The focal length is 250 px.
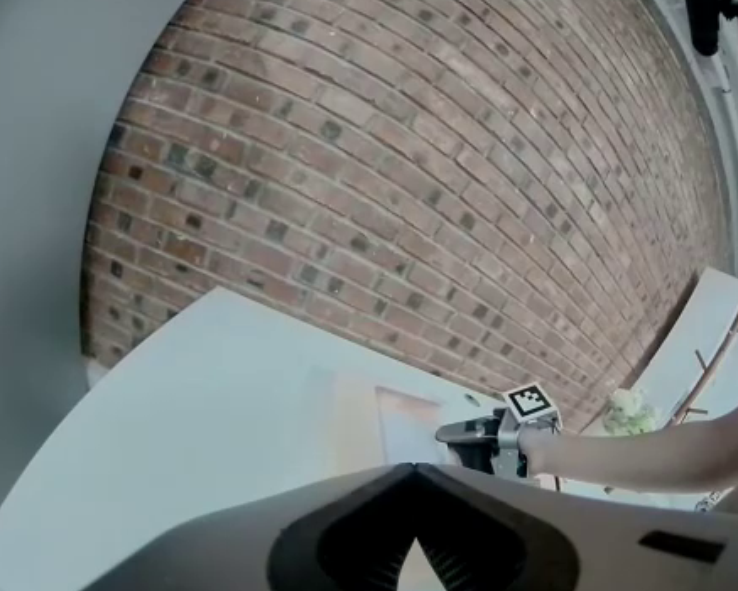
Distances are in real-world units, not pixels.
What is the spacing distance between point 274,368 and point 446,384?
1.621 feet

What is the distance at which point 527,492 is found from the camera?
60mm

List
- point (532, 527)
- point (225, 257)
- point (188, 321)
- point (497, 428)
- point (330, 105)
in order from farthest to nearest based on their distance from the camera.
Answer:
point (225, 257) > point (330, 105) > point (188, 321) > point (497, 428) > point (532, 527)

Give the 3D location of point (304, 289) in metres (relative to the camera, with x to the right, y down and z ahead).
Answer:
(-0.151, -0.015, 0.610)

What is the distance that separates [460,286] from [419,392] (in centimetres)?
29.8

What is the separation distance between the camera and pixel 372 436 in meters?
0.293

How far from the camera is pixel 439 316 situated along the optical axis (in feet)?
2.204

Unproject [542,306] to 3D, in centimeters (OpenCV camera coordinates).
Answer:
(55.2, 2.0, 70.3)

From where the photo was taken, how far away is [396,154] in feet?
1.760

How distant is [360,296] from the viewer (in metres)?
0.631

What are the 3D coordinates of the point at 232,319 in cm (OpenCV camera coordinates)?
(-27.1, 4.2, 48.9)

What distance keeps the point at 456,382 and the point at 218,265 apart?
2.434 ft

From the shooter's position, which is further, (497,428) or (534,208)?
(534,208)

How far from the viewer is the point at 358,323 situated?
0.651m

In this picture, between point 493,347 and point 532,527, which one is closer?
point 532,527

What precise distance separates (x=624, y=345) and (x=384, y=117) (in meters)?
1.340

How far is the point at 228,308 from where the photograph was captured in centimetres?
52.0

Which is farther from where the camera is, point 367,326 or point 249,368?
point 367,326

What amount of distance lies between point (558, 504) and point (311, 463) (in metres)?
0.307

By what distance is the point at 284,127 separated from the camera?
498 mm

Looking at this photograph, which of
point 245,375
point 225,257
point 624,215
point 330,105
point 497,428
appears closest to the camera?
point 497,428

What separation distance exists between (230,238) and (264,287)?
0.133m

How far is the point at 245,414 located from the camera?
12.26 inches
